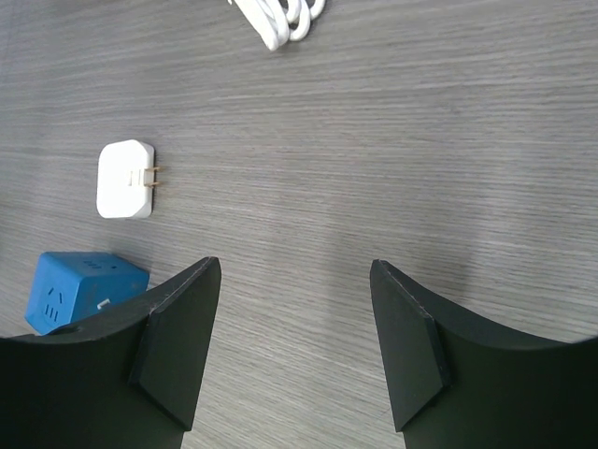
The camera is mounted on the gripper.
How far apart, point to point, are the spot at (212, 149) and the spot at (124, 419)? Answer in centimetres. 23 cm.
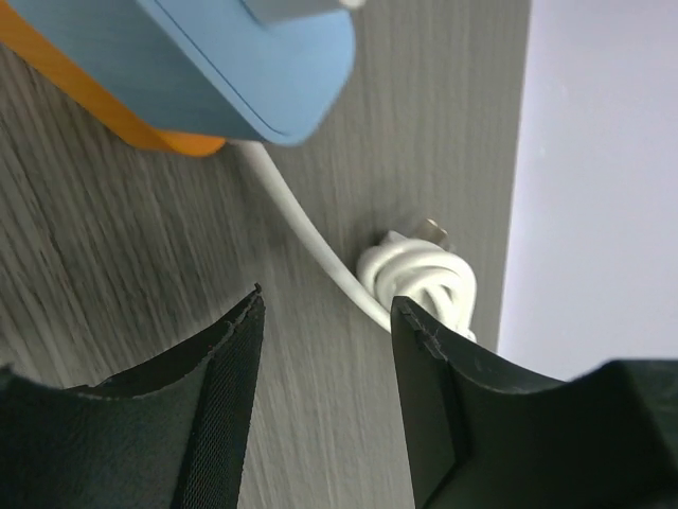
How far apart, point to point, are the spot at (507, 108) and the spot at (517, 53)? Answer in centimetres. 3 cm.
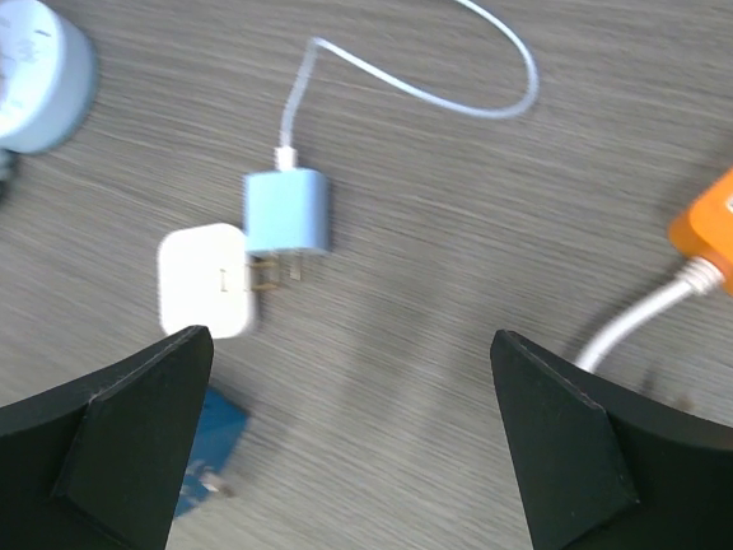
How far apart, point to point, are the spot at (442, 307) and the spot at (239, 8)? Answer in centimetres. 23 cm.
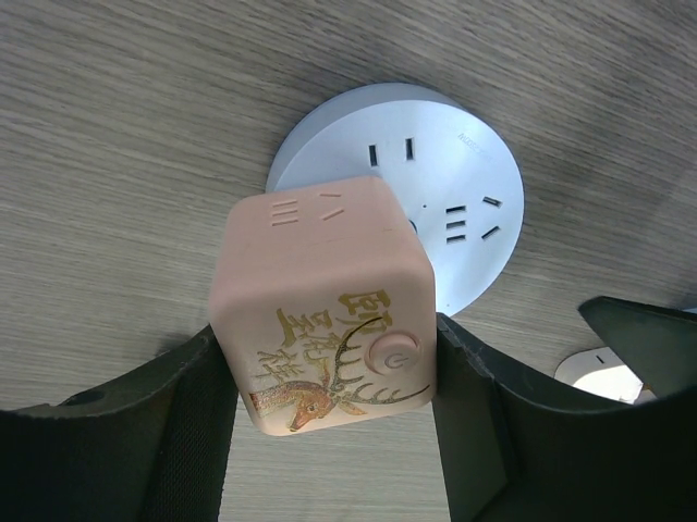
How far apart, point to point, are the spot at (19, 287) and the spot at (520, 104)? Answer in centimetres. 23 cm.
